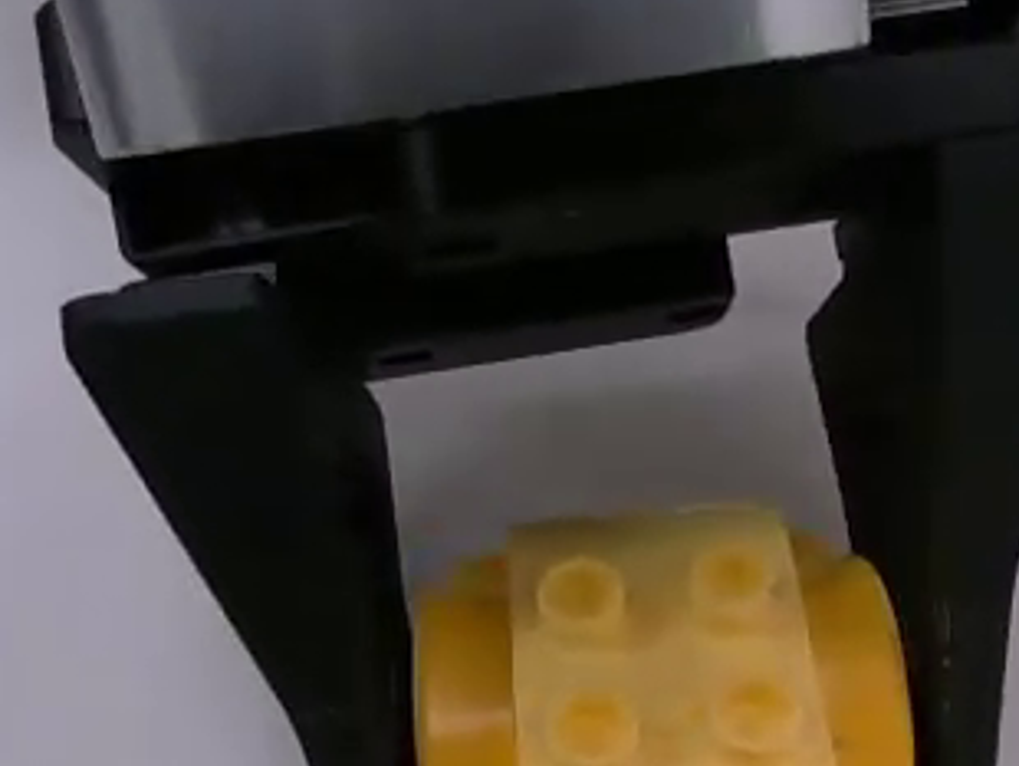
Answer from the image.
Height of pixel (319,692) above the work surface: 4.2 centimetres
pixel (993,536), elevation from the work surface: 4.8 centimetres
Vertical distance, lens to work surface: 15.3 centimetres
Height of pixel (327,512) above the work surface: 5.7 centimetres
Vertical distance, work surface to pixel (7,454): 0.0 centimetres
